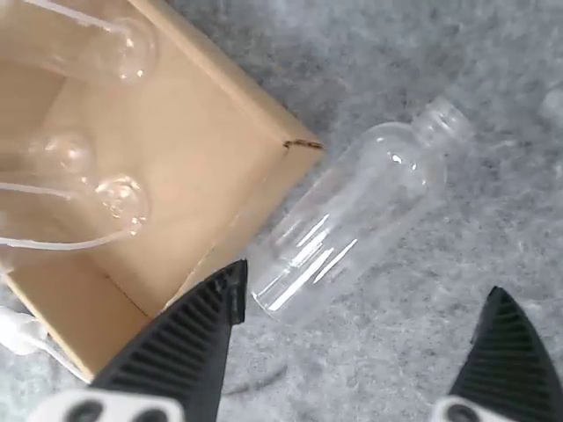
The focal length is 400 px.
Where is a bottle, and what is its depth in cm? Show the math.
Position in the image: (385, 182)
Endpoints: (261, 307), (458, 110)
Span in pixels = √((458 - 261)² + (307 - 110)²) = 279 px
Real span ≈ 14.2 cm
Depth = focal length × real span / span in pixels = 400 × 14.2 / 279 = 20.4 cm
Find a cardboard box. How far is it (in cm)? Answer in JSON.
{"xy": [217, 153], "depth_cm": 21.7}
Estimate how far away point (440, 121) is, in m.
0.175
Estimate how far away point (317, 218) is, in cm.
20.5
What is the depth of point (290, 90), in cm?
19.8
